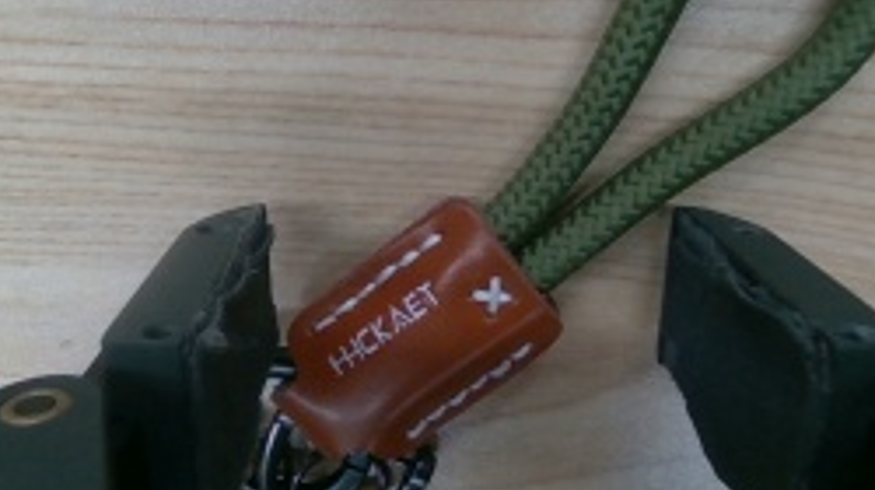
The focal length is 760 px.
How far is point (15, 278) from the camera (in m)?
0.116
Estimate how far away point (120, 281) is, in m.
0.115
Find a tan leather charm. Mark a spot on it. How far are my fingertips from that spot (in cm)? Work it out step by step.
Where the fingertips would meet: pixel (467, 278), depth: about 11.2 cm
Tan leather charm: pixel (439, 320), depth: about 9.4 cm
Forward = object depth - fingertip depth = 9.4 - 11.2 = -1.8 cm
Right of the fingertips: about -0.5 cm
Down from the fingertips: about 0.4 cm
Straight-line distance = sqrt(forward^2 + right^2 + down^2) = sqrt((-1.8)^2 + (-0.5)^2 + 0.4^2) = 1.9 cm
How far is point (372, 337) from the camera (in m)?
0.097
